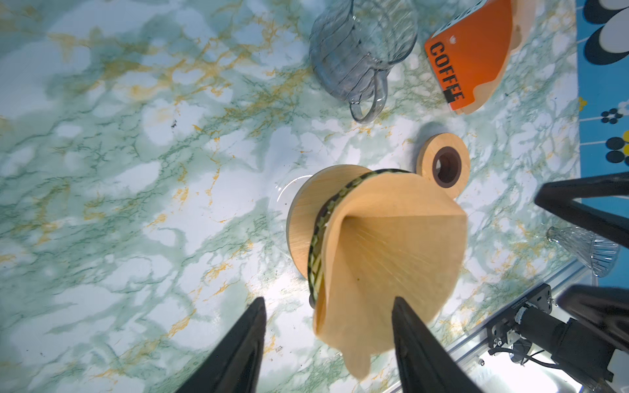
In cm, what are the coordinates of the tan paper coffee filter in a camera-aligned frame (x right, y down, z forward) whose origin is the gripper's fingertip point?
(4.8, -0.7, 6.8)
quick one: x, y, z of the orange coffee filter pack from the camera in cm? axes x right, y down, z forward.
(19.1, -16.1, 29.0)
